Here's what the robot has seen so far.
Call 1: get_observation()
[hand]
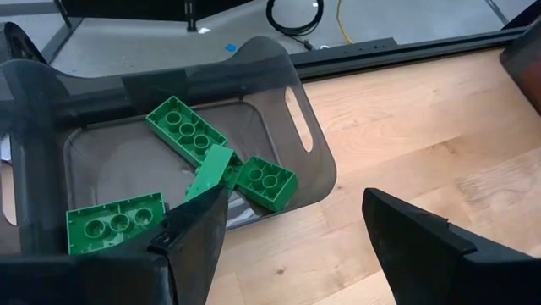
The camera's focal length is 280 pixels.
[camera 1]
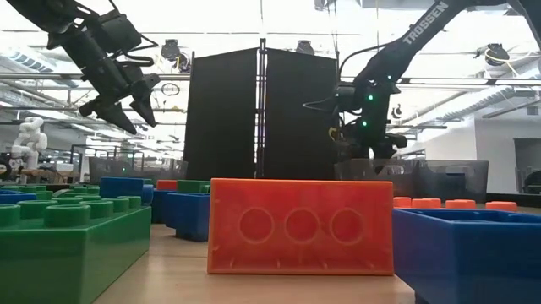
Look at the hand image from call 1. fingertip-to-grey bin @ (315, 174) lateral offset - Right: 2 centimeters.
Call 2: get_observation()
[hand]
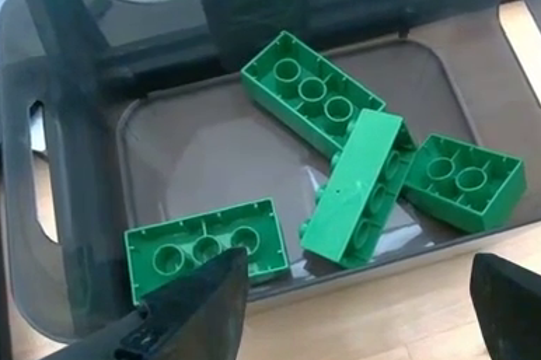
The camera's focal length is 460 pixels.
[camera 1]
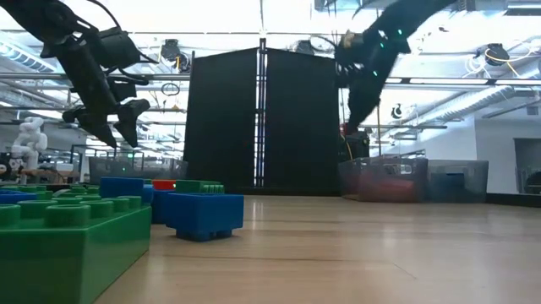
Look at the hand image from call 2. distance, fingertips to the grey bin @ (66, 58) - 17 centimeters.
